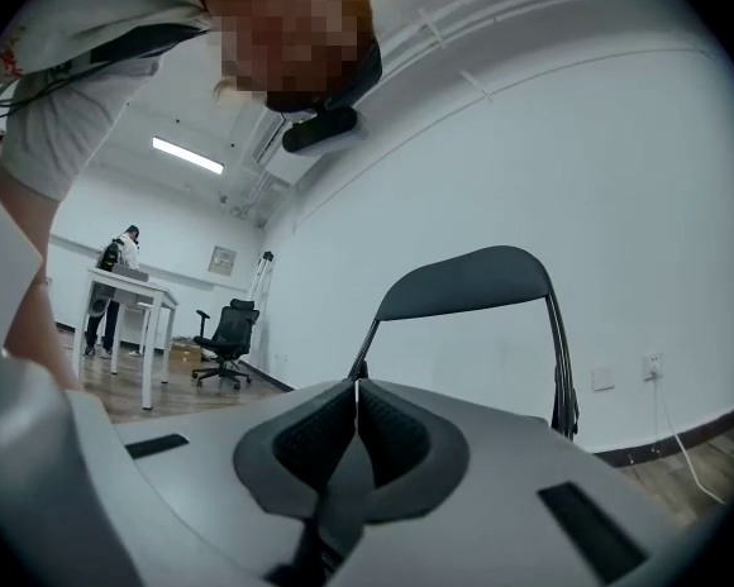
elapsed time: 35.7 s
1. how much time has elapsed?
35.7 seconds have elapsed.
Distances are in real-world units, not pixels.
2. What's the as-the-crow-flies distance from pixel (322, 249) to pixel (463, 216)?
1.29 m
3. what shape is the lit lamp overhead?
it's a long, thin rectangle.
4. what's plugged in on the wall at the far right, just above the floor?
a white cable
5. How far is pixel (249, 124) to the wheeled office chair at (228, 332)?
2.84 m
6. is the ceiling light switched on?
yes, it's on
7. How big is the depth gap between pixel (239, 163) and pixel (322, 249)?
0.27 m
